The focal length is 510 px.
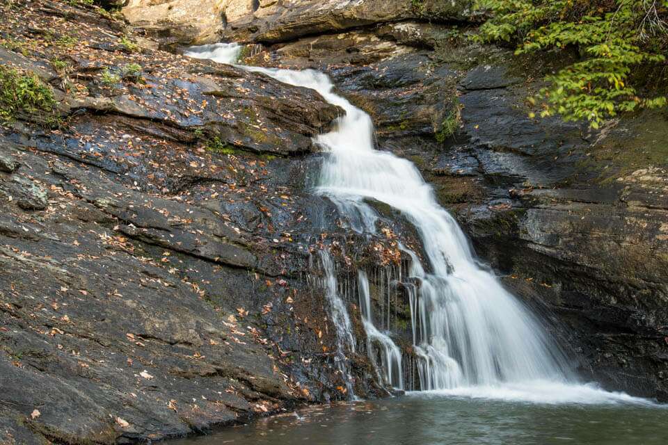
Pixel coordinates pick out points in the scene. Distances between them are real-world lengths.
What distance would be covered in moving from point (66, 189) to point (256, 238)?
9.16 feet

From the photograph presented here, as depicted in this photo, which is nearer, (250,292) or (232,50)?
(250,292)

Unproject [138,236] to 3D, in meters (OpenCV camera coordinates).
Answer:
(-2.72, 0.20, 7.17)

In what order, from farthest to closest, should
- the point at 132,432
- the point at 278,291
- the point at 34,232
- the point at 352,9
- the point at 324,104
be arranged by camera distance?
1. the point at 352,9
2. the point at 324,104
3. the point at 278,291
4. the point at 34,232
5. the point at 132,432

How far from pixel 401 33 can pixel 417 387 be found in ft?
34.1

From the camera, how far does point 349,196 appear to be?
944 centimetres

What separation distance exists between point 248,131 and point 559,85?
5.77m

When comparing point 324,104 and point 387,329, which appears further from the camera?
point 324,104

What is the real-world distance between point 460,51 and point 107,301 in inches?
424

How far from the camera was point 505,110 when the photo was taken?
1094 cm

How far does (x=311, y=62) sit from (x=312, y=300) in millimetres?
9431

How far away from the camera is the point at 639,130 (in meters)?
9.15

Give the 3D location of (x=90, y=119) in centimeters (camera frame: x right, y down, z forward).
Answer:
(-436, -185, 919)

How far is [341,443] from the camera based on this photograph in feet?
15.7

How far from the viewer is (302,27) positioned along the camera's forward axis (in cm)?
1554

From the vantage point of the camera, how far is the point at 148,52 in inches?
479

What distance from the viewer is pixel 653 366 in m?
7.74

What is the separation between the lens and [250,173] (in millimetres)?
9711

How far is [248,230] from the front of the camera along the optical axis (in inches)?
316

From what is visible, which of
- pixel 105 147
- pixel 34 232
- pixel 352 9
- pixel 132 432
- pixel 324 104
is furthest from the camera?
pixel 352 9

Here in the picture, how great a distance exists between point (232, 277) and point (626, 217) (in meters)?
6.15

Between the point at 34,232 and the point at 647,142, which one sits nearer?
the point at 34,232

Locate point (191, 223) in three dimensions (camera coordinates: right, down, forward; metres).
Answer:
(-2.12, 0.02, 7.63)
